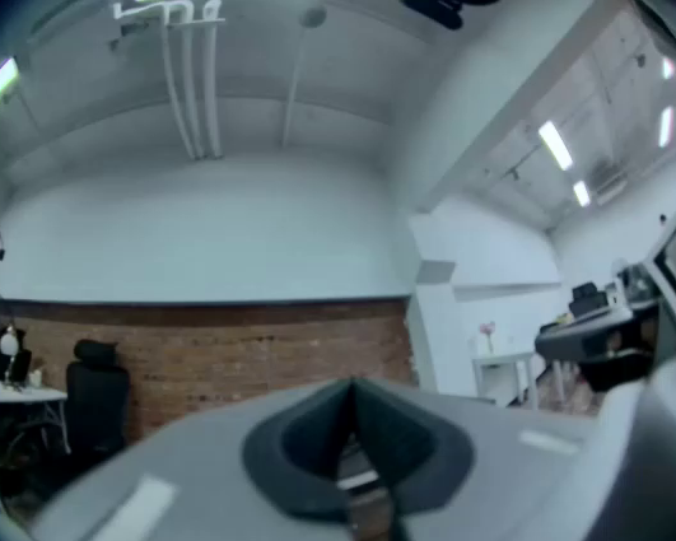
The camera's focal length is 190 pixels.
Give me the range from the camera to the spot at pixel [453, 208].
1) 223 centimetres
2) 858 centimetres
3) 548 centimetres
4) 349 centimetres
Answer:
1)
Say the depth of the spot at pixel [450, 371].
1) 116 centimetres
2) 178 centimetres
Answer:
1)
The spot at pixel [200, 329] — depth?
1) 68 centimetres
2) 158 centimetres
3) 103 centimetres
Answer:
3)
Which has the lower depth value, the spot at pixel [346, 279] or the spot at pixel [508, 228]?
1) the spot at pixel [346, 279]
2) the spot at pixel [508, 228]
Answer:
1)
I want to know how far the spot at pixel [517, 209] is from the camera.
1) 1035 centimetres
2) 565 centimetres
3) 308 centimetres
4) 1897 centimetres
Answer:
3)
